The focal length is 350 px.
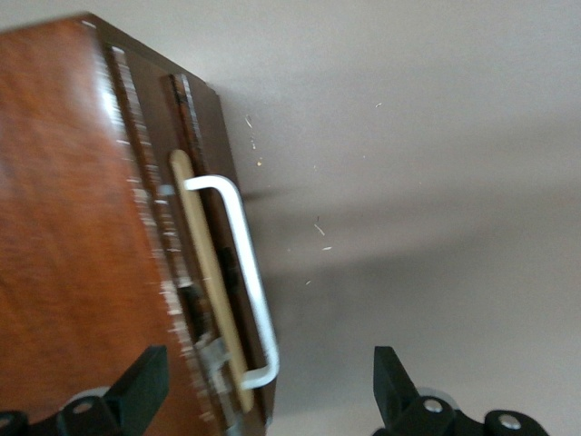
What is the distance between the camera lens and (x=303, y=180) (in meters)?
0.390

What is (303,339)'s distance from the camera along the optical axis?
0.436 m

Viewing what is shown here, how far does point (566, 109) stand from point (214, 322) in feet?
1.330

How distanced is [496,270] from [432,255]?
77mm

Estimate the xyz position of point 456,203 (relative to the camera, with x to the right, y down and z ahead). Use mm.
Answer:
(182, -20, 391)

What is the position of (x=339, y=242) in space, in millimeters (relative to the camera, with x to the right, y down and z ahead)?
(53, 24, 406)

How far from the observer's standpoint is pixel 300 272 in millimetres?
415

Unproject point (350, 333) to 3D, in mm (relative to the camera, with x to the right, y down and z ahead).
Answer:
(71, 138, 433)

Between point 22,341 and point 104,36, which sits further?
point 22,341

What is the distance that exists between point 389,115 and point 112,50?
27.5cm

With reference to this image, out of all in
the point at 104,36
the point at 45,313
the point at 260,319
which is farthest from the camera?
the point at 260,319

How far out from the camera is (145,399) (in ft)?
0.425

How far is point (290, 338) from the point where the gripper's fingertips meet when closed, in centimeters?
28.4

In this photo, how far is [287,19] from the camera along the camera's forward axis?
1.162 feet

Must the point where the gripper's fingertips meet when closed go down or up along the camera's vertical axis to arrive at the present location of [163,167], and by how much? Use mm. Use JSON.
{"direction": "up", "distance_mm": 95}

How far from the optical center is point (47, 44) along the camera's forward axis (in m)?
0.171

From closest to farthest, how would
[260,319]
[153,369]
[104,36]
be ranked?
[153,369], [104,36], [260,319]

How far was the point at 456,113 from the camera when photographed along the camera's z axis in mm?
369

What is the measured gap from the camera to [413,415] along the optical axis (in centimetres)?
9.9

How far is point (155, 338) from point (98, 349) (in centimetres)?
3.7

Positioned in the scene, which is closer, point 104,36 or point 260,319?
point 104,36

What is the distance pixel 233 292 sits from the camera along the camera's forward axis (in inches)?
10.93

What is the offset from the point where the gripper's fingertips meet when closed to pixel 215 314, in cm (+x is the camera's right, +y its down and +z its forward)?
(-4.2, 0.1, 7.4)

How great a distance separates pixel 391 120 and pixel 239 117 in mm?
163

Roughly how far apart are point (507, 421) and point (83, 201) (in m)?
0.205

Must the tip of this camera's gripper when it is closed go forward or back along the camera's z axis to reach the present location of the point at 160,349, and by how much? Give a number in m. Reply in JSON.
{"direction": "back", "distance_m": 0.019}

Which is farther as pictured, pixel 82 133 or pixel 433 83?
pixel 433 83
